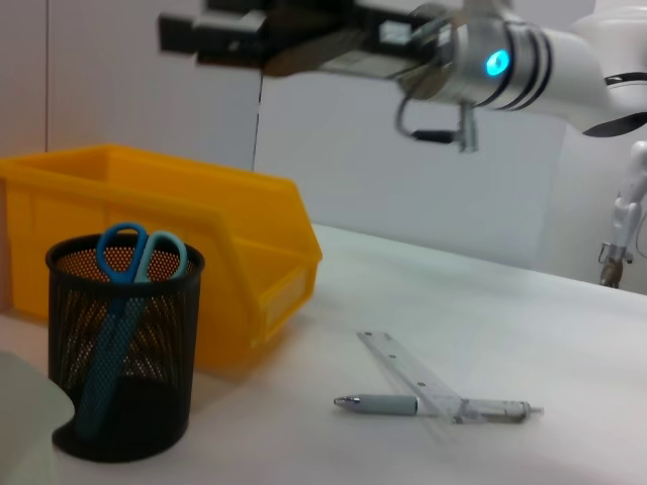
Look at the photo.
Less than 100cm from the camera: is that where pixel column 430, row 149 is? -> Yep
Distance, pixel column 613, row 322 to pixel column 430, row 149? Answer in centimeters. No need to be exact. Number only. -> 31
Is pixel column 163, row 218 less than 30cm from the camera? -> Nope
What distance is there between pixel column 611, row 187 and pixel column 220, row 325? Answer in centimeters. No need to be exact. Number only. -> 221
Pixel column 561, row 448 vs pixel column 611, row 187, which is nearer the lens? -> pixel column 561, row 448
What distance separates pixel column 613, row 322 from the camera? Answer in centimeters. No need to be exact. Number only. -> 65
